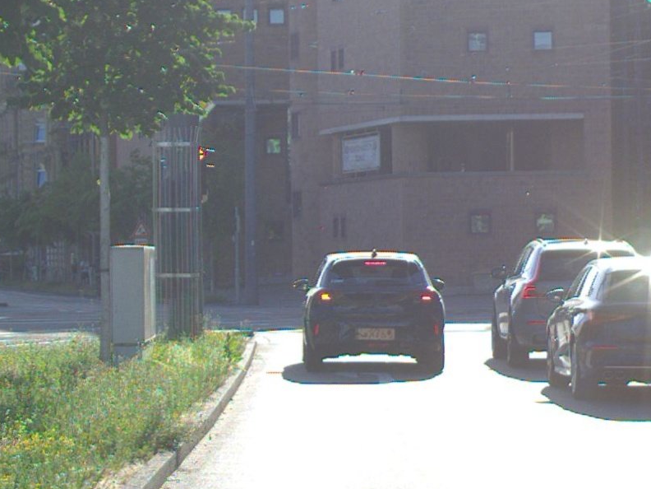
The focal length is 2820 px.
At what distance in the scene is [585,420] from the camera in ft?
80.7

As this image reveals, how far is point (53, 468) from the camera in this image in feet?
55.0

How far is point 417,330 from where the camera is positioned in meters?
34.0

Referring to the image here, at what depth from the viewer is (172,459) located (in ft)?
60.4

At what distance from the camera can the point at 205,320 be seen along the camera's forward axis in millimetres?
39255

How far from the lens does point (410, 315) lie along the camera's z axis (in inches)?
1334

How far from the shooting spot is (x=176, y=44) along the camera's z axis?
95.5 ft

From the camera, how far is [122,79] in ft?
95.4

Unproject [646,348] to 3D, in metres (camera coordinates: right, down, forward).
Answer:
(3.10, 1.00, 27.16)

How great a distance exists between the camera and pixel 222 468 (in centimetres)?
1915

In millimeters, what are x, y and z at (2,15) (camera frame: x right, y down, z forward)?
(-2018, -1421, 17732)
